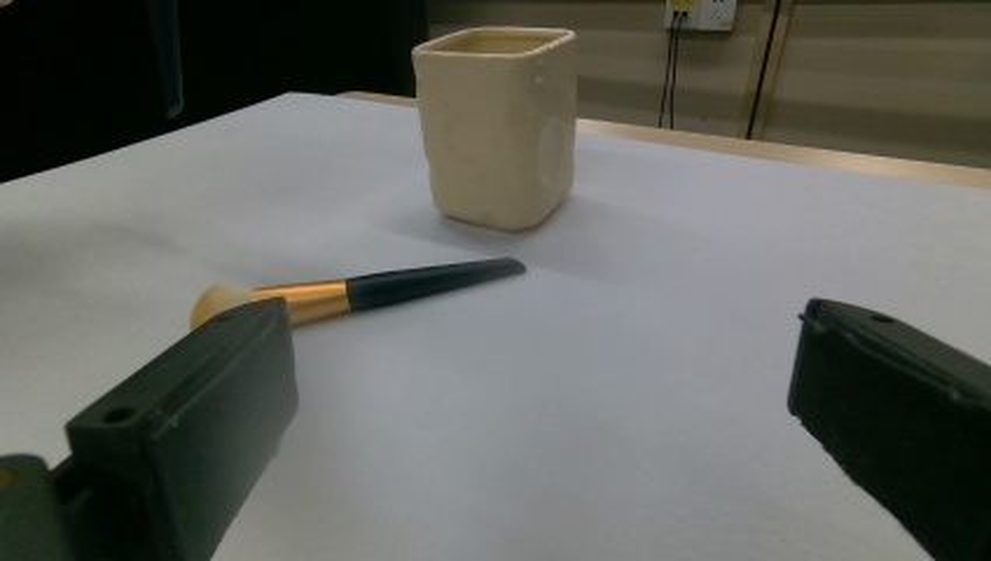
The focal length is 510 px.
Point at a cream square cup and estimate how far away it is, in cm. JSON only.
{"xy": [496, 75], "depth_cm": 26.8}
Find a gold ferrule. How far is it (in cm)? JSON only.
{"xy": [319, 300], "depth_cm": 25.9}
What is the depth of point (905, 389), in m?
0.065
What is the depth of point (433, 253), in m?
0.315
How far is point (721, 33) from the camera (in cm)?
129.7
